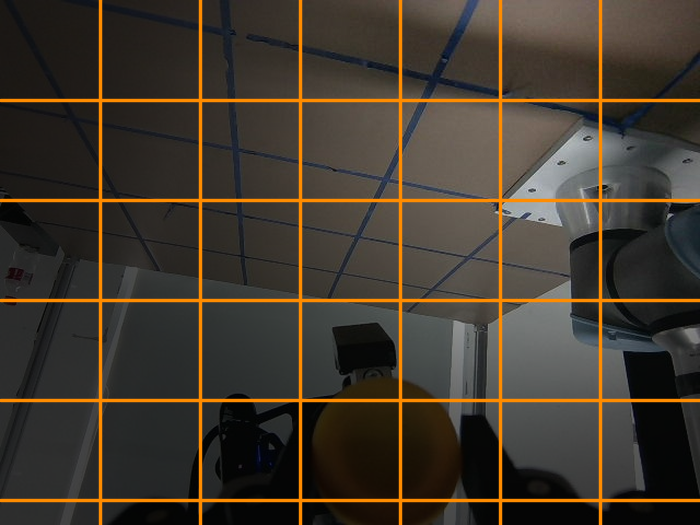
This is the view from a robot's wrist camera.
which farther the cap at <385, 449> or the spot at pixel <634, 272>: the spot at pixel <634, 272>
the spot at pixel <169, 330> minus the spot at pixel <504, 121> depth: 181.9 cm
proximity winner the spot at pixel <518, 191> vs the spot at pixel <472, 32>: the spot at pixel <472, 32>
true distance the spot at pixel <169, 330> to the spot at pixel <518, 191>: 208.1 cm
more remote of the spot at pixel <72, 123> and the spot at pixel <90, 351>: the spot at pixel <90, 351>
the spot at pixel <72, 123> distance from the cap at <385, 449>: 81.1 cm
